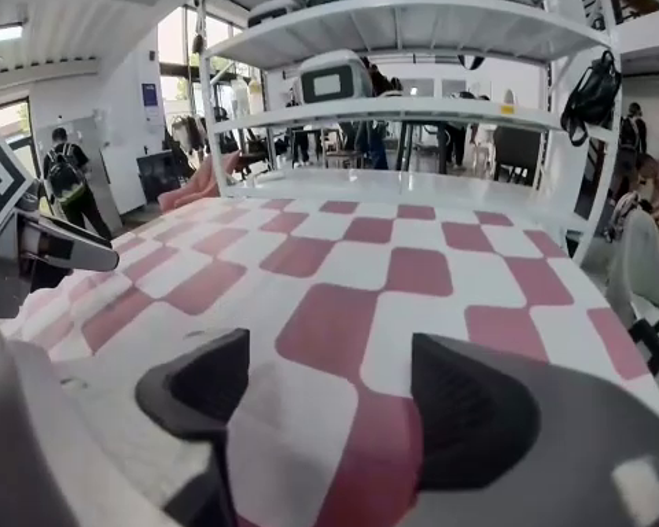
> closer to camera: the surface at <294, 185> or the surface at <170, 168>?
That would be the surface at <294, 185>.
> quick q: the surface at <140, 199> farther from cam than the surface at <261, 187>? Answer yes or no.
yes
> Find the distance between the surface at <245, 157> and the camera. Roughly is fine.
The depth is 2.1 m.
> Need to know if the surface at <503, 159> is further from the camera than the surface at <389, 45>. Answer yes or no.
yes
